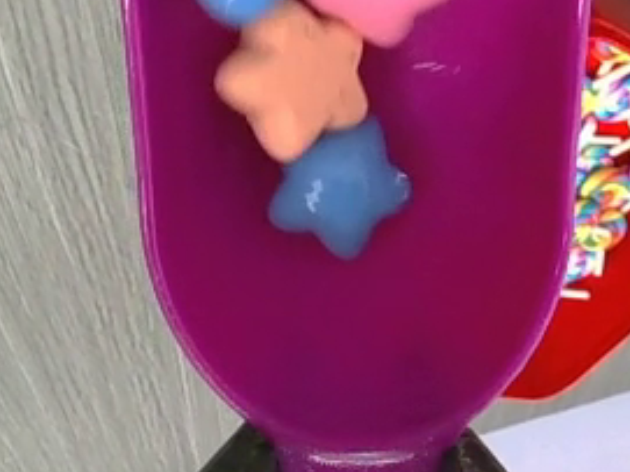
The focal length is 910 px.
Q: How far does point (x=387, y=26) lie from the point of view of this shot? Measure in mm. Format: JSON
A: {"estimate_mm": 132}
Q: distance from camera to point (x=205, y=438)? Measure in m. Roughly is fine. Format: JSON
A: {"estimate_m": 0.51}
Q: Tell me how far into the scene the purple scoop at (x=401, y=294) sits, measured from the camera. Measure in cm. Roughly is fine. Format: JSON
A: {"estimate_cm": 14}
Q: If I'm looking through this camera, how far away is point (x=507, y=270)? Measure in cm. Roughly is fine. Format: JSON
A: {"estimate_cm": 13}
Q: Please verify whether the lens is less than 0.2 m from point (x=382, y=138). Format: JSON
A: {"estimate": true}
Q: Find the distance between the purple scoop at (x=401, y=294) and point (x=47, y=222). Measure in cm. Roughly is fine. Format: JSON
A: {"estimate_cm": 24}
